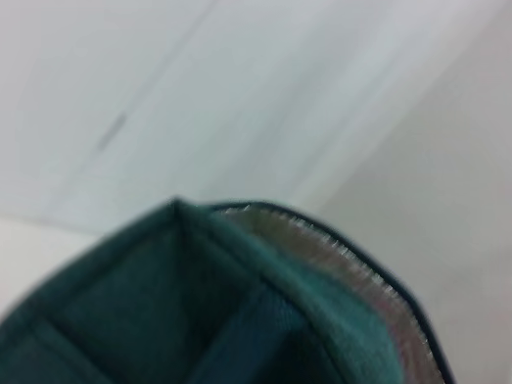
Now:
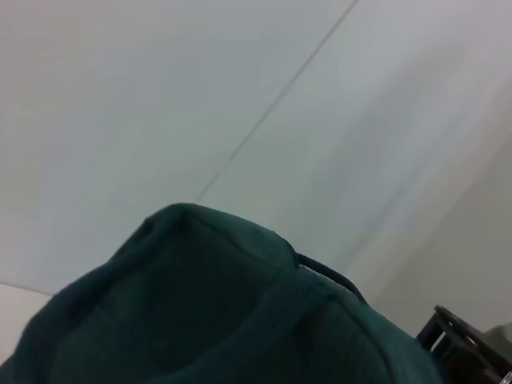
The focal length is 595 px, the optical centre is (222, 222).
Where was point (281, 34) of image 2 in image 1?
out of view
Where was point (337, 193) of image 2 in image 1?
[301, 91]
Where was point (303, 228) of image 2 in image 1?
[262, 130]
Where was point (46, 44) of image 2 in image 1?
out of view
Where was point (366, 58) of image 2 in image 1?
out of view
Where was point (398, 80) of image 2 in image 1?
out of view
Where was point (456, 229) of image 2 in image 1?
[415, 133]
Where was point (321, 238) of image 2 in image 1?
[279, 141]
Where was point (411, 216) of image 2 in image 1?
[373, 118]
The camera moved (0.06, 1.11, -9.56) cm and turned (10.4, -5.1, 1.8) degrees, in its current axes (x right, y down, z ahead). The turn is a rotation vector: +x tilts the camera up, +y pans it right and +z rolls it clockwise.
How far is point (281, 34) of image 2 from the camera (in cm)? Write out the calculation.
Same point in image 1: out of view, so can't triangulate
Depth by eye ≈ 60.8 cm
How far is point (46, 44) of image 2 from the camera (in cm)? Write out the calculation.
Same point in image 1: out of view, so can't triangulate
Depth by eye ≈ 43.1 cm
